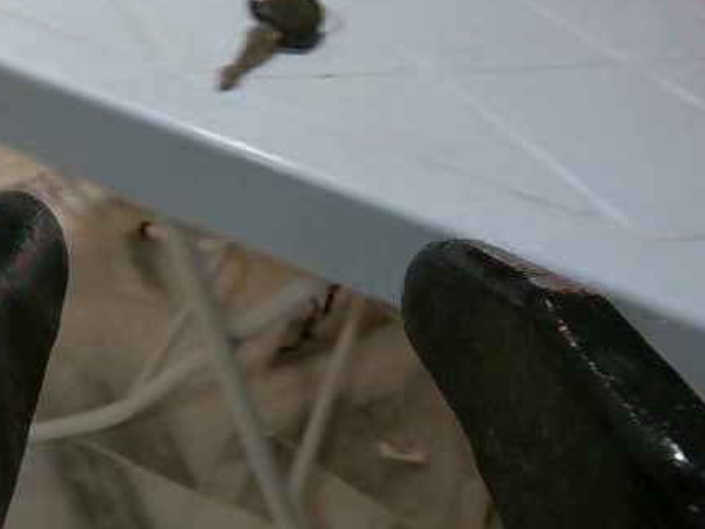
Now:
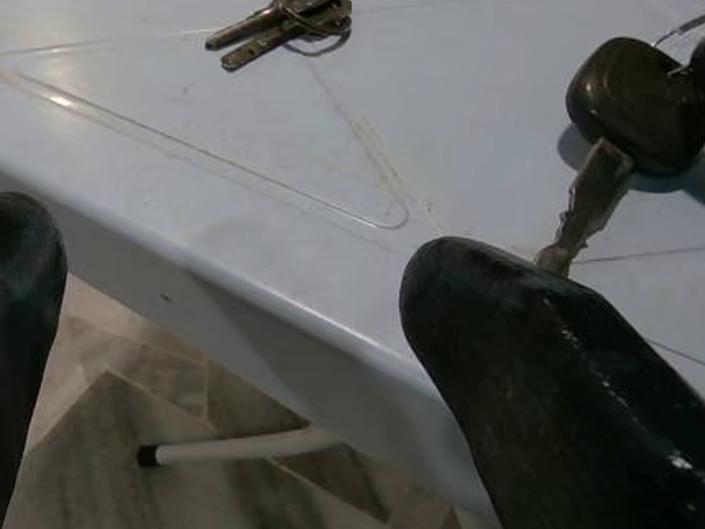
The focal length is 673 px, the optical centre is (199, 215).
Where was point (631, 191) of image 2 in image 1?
[280, 52]
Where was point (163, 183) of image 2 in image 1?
[5, 35]
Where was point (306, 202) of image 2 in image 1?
[96, 47]
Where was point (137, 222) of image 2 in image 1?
out of view
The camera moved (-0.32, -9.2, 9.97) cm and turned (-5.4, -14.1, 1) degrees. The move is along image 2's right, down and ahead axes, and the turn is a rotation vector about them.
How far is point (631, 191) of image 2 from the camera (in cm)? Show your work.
Match in image 1: (280, 52)
Lens distortion: small
Without the rotation = (280, 52) rotated by (5.4, 14.1, -1) degrees = (458, -33)
Disparity in y = -33 − 191 = -224 px
Pixels from centre = -33 − 215 = -248 px
Depth = (focal length × move down − pixels from centre × move ahead) / disparity = (673 × (-9.2) − (-248) × 9.97) / (-224) = (-6191.6 − (-2472.56)) / (-224) = -3719.04 / (-224) = 16.6 cm
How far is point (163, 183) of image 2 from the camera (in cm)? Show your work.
Match in image 1: (5, 35)
Lens distortion: small
Without the rotation = (5, 35) rotated by (5.4, 14.1, -1) degrees = (169, -24)
Disparity in y = -24 − 183 = -207 px
Pixels from centre = -24 − 215 = -239 px
Depth = (focal length × move down − pixels from centre × move ahead) / disparity = (673 × (-9.2) − (-239) × 9.97) / (-207) = (-6191.6 − (-2382.83)) / (-207) = -3808.77 / (-207) = 18.4 cm
